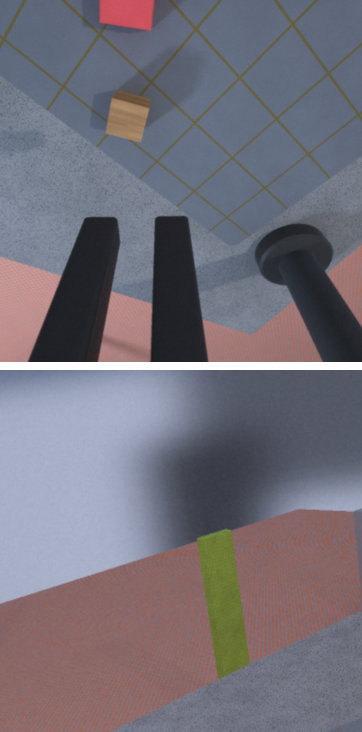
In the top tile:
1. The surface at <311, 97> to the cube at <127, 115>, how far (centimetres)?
16.8 centimetres
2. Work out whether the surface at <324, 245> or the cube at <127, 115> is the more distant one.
the surface at <324, 245>
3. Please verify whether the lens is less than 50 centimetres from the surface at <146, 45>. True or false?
true
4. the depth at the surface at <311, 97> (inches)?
9.9 inches
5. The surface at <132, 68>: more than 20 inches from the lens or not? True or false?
false
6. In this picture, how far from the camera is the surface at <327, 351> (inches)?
9.4 inches
